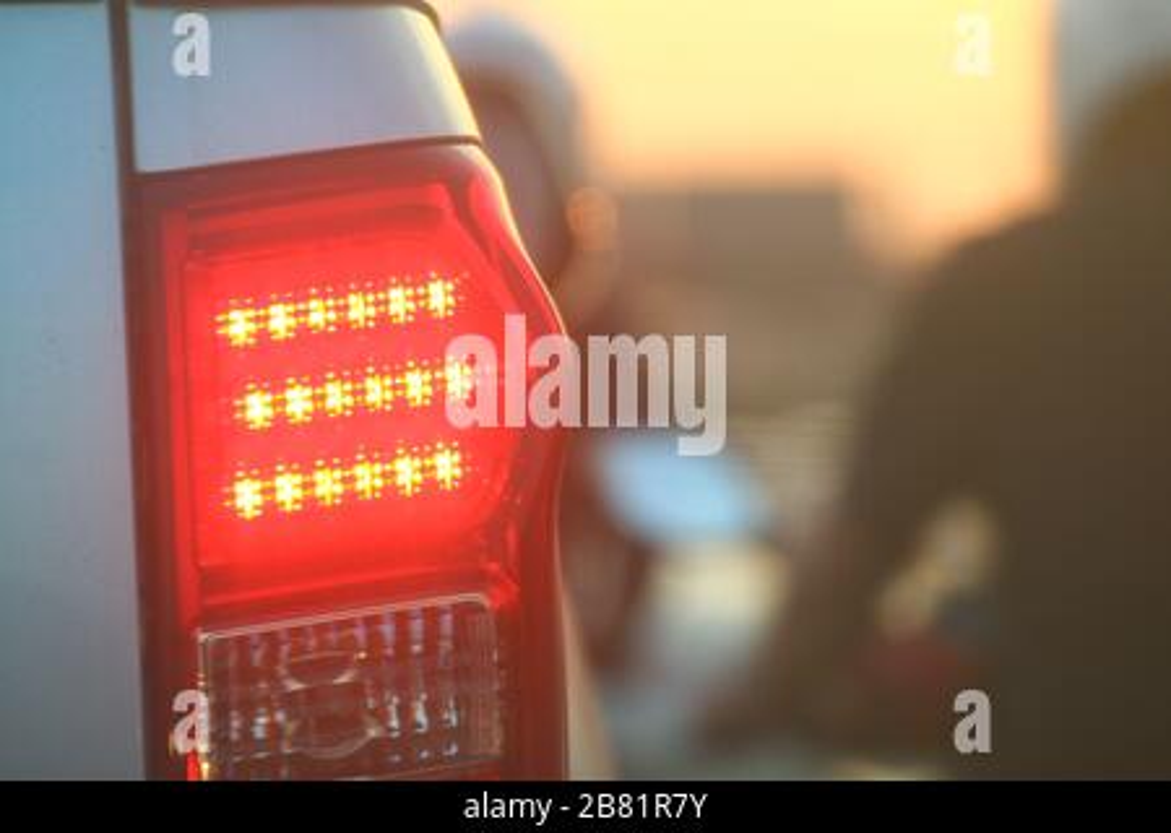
### width of the tail light housing at (x=339, y=472)? A rough figure will do. Use a full sentence.
Measured across, the tail light housing at (x=339, y=472) comes to 0.2 m.

### What is the true length of the led light element at (x=336, y=311), not its size in pixels? A rough figure will do. Use a full sentence.
Taking its longest dimension, the led light element at (x=336, y=311) measures about 0.1 m.

